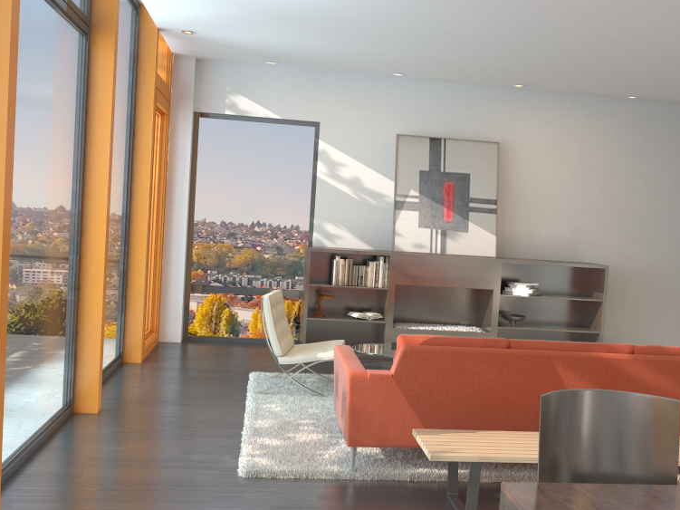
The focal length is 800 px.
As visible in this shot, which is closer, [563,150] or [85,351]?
[85,351]

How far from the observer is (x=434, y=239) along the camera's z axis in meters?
9.03

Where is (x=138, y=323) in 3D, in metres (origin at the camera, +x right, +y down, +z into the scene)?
(-1.90, 0.65, 7.70)

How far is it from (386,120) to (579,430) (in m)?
6.99

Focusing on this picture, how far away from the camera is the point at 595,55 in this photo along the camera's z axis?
7.34 m

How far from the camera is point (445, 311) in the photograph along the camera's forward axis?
8747mm

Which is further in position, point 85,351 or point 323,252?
point 323,252

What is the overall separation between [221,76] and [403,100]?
2.07 m

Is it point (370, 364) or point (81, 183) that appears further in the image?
point (370, 364)

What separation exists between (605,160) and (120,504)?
24.1 feet

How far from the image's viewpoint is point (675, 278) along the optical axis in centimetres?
967

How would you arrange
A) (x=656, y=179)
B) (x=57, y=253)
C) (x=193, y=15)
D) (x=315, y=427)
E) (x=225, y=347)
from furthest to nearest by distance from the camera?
(x=656, y=179), (x=225, y=347), (x=193, y=15), (x=315, y=427), (x=57, y=253)

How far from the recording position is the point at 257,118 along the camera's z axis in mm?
9177

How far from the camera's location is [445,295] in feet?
28.7

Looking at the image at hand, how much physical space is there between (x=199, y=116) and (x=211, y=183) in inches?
29.7

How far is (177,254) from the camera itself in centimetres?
900

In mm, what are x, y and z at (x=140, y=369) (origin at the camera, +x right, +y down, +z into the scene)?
(-1816, 1044, 7441)

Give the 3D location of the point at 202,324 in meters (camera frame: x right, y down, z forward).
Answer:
(-1.57, 0.80, 9.26)

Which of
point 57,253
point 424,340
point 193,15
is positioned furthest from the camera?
point 193,15

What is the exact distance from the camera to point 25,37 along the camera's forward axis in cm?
434

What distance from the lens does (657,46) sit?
6.81 meters

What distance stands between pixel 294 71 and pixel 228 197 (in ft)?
5.30

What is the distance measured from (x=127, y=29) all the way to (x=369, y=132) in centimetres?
309
